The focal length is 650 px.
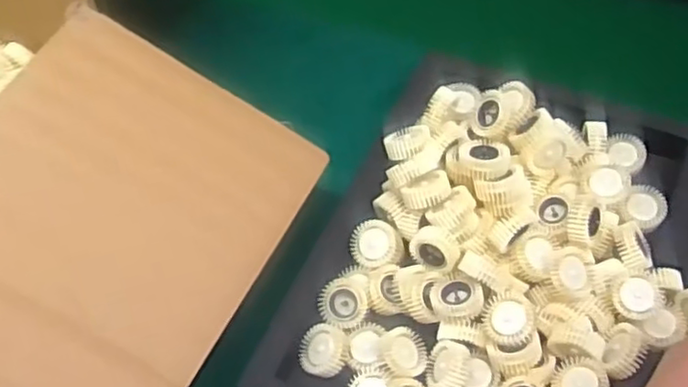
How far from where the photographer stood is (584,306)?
365mm

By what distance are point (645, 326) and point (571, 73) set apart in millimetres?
450

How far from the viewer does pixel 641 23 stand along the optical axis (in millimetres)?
661

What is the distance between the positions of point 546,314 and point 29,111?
0.316 metres

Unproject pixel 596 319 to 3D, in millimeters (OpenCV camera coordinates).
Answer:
(151, 75, 364)

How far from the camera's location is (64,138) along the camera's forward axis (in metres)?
0.392

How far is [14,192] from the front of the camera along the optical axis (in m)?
0.378

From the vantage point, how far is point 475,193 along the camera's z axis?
0.402 m

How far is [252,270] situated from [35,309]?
0.113 m

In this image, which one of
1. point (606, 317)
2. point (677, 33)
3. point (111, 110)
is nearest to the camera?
point (606, 317)

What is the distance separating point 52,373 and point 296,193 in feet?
0.541

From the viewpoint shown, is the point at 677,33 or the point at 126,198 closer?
the point at 126,198

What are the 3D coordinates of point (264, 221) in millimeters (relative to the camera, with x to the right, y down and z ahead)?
(-46, 19, 397)

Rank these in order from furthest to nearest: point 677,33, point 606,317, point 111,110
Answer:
point 677,33 → point 111,110 → point 606,317

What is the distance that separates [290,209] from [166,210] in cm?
7.1

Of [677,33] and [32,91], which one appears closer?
[32,91]

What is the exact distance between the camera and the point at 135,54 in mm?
411

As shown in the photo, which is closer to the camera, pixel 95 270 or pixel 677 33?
pixel 95 270

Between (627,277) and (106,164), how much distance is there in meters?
0.310

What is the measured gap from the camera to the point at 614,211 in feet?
1.331

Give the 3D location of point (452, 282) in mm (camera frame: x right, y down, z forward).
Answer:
(65, 54, 378)

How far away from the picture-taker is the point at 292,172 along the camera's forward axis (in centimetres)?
40.9

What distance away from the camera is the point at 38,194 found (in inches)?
14.98
